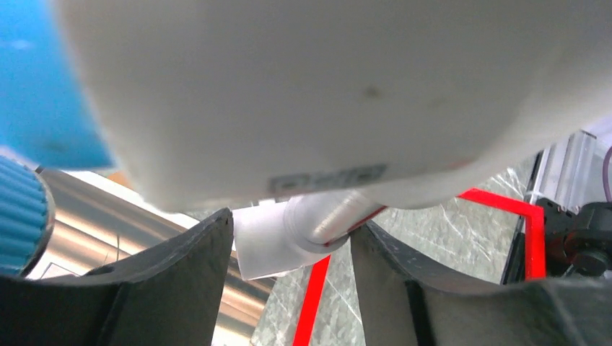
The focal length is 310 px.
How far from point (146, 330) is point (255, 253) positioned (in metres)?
0.08

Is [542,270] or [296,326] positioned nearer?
[296,326]

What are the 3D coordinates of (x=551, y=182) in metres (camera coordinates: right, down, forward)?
(0.451, 0.014, 0.563)

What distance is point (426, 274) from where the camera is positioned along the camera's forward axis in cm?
7.1

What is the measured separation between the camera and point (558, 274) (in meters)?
0.46

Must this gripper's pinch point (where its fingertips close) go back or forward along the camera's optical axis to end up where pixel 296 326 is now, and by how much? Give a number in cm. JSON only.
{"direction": "forward", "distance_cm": 26.2}

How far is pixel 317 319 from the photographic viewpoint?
0.43 m

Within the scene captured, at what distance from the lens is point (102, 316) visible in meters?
0.05

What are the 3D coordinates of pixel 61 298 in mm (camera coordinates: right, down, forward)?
(-36, 18, 45)

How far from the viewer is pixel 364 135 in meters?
0.06

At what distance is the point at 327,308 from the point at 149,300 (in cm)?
41.5

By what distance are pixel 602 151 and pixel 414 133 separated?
78.5cm

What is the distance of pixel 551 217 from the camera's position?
20.67 inches

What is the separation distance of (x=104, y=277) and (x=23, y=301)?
0.077 feet

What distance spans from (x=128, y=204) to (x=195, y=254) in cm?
43.4

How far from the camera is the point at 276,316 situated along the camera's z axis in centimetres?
43.1

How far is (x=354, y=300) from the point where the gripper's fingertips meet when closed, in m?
0.35

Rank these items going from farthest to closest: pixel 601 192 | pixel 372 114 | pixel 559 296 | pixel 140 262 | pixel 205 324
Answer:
1. pixel 601 192
2. pixel 205 324
3. pixel 140 262
4. pixel 372 114
5. pixel 559 296

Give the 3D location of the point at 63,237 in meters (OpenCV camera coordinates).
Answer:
(-0.339, 0.087, 0.431)

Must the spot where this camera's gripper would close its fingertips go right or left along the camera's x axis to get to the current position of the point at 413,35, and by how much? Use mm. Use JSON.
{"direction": "right", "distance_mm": 23}

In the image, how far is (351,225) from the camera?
0.379 feet

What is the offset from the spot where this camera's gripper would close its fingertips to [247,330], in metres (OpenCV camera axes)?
(-0.072, 0.192, 0.268)

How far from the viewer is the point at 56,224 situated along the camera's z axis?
17.17 inches

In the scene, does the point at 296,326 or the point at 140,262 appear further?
the point at 296,326

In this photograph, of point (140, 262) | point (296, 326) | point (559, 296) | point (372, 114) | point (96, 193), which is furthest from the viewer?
point (96, 193)

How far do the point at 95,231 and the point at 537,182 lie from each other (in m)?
0.73

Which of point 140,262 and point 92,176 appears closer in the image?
point 140,262
